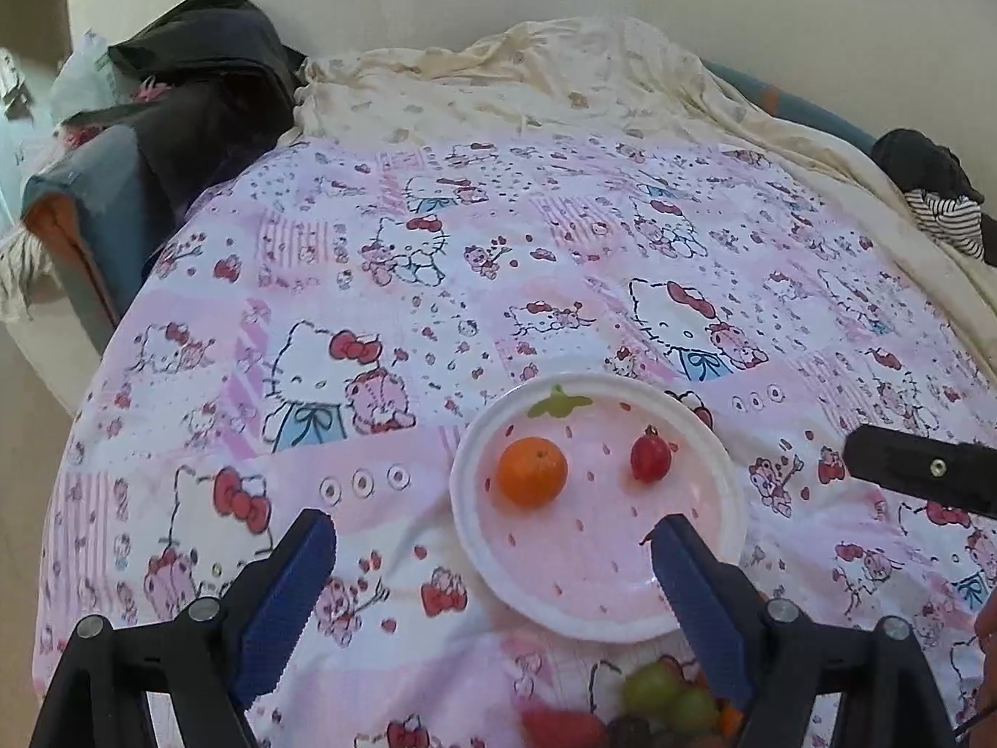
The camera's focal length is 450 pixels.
- Estimate the real-world distance between the big round orange @ <531, 469> and the oval pink plate @ <571, 565>. Answer in centimetres.
- 6.7 centimeters
- nearer the camera? the big round orange or the Hello Kitty cloth
- the big round orange
- How much jaw opening does the big round orange require (centimetres)?
- 4.5 centimeters
- If I drew a straight line from the Hello Kitty cloth @ <308, 347> to the red cherry tomato @ <649, 452>, how long would it be (centimetres)?
- 27.5 centimeters
